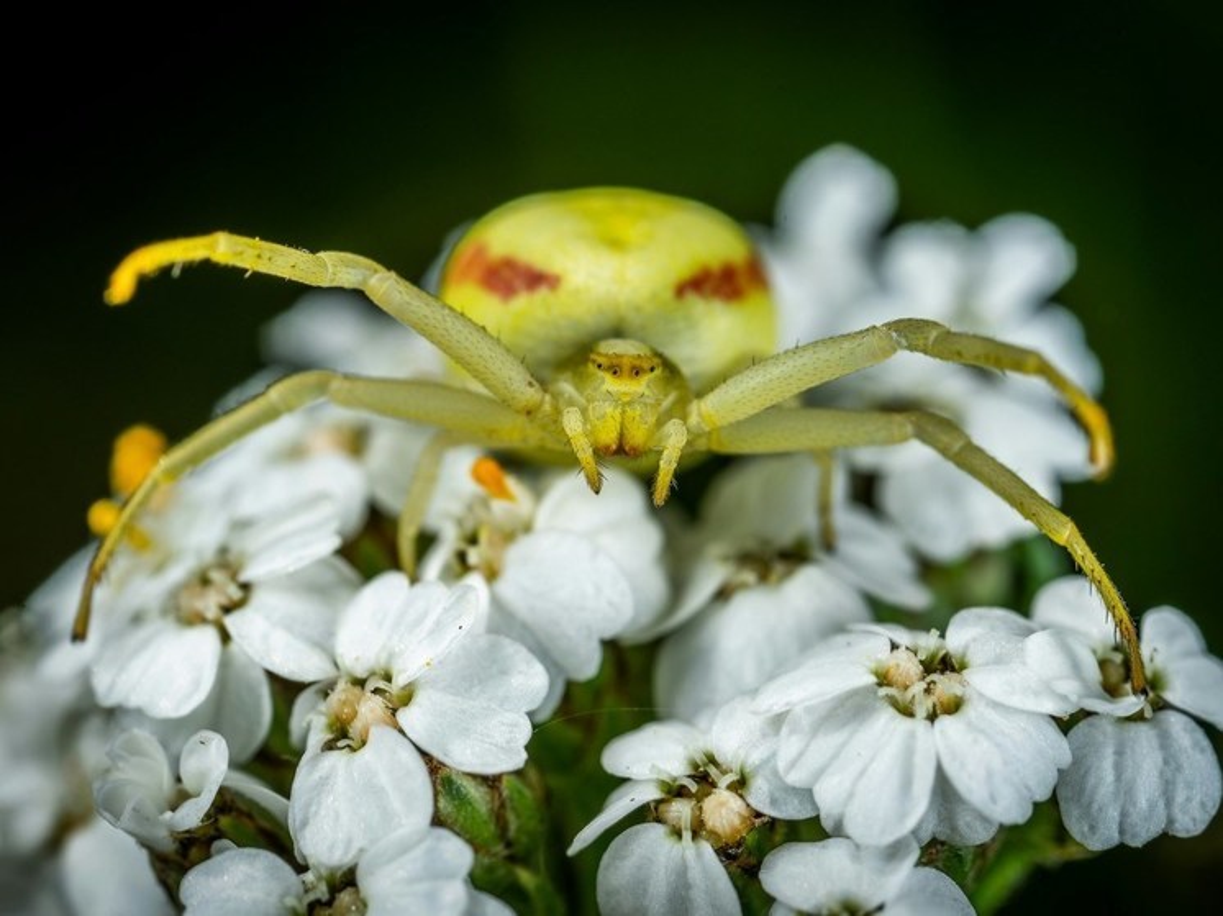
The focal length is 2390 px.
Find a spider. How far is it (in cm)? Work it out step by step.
Position in the image: (605, 361)
Endpoints: (105, 295), (1105, 418)
Apparent size = sqrt((1105 - 105)**2 + (418 - 295)**2) = 1008 px
True size ~ 1.8 cm
Depth = focal length * true size / apparent size = 2390 * 1.8 / 1008 = 4.3 cm
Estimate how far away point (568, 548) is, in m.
0.040
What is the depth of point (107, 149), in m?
0.058
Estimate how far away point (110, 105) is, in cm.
5.8
